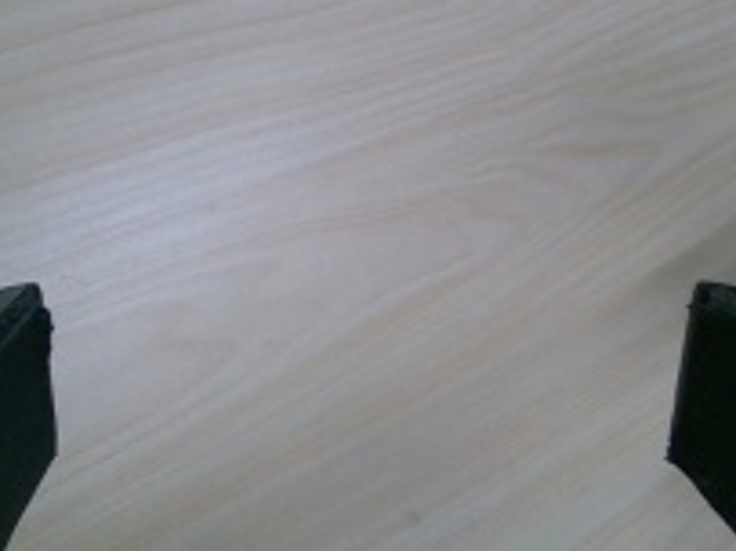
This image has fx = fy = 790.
**Depth reading at pixel x=607, y=422? In cm, please. Roughly is fine. Number only.**
35

**What's the camera depth reading for pixel x=222, y=139? In cm, please. Roughly is fine. Number only.**
30

**Does pixel x=309, y=487 fall at a range of less than 70 cm from the camera? (Y/N)**
Y.

**Quick check: how far is pixel x=607, y=422 from pixel x=426, y=462? In cm, please. Roughly is fine. Number only.**
9

**Which is at less depth: pixel x=121, y=444 or pixel x=426, y=462?**
pixel x=121, y=444

